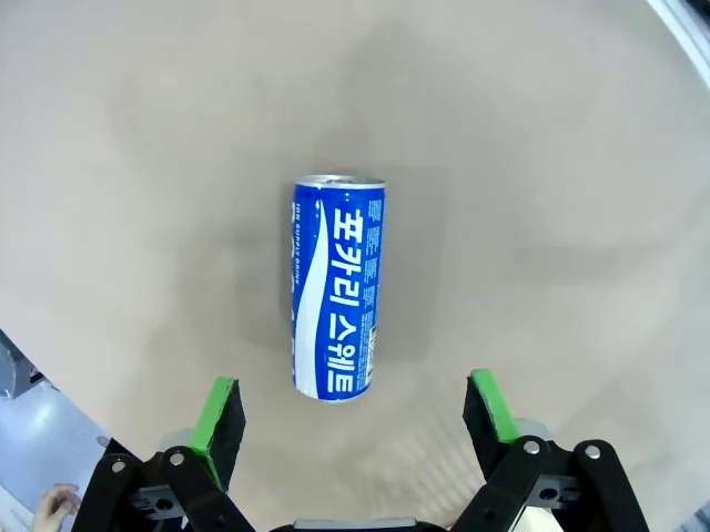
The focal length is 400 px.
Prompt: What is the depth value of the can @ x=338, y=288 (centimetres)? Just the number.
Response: 21.1

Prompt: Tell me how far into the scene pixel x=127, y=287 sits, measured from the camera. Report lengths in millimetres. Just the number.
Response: 273

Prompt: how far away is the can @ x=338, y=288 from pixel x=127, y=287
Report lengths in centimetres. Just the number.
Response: 17.6

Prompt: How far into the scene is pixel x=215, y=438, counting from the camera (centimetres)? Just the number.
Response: 10.4

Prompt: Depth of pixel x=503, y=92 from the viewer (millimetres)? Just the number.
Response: 222

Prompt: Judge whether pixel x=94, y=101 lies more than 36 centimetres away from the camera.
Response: No

